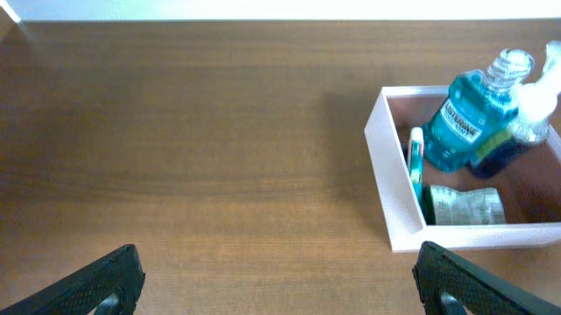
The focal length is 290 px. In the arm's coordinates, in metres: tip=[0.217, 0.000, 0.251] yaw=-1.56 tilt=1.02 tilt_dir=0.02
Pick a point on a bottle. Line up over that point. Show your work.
Bottle: pixel (478, 110)
Spot straight below the gripper: (279, 313)
Error right in the image ≈ 0.221 m
Error up in the image ≈ 0.196 m
Image right, in the arm's axes = (cos(yaw), sin(yaw)) = (cos(-1.56), sin(-1.56)) = (0.011, -1.000)
Image up, in the arm's axes = (-sin(yaw), cos(yaw)) = (1.000, 0.011)
Move = error right · image right + error up · image up = 0.221 · (0.011, -1.000) + 0.196 · (1.000, 0.011) = (0.198, -0.219) m
New position = tip + move = (0.217, 0.000) + (0.198, -0.219) = (0.415, -0.219) m
Distance to move = √(0.198² + (-0.219)²) = 0.295 m
Lined up before moving (within 0.02 m)? 0.295 ≥ 0.02, so no
